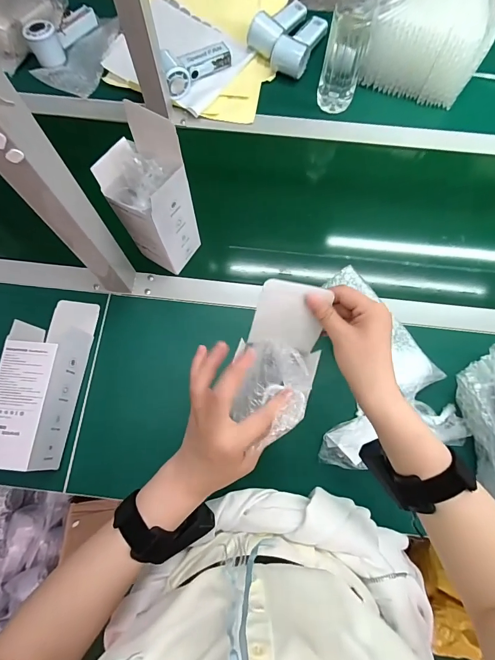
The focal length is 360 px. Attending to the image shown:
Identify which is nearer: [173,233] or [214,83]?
[173,233]

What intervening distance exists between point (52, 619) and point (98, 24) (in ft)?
3.17

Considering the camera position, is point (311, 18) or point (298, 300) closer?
point (298, 300)

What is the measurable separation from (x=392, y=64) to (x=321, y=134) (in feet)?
0.52

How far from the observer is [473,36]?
0.58 meters

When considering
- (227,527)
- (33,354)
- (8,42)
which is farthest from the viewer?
(8,42)

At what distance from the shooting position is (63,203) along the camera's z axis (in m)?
0.36

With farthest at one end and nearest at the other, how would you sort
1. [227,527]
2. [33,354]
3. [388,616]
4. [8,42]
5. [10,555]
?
[10,555], [8,42], [33,354], [227,527], [388,616]

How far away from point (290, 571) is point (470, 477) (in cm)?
16.8

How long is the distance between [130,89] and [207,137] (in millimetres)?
164

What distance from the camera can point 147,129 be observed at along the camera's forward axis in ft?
1.33

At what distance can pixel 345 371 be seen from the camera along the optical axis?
0.32 metres

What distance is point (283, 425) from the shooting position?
30.5 centimetres

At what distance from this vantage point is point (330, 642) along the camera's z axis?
0.710 feet

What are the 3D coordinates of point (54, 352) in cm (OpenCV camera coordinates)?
(-25.9, 3.0, 48.3)

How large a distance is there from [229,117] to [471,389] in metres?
0.61

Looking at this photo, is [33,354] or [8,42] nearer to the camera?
[33,354]

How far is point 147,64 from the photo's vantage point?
0.56 m

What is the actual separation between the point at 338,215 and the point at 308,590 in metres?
1.18

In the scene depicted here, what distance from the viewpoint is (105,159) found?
0.43 m

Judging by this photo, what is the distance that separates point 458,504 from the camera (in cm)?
30.0

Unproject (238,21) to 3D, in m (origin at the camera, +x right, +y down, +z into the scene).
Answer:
(-0.018, -0.625, 0.728)

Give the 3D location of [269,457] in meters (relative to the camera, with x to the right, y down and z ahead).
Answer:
(0.031, 0.179, 0.504)
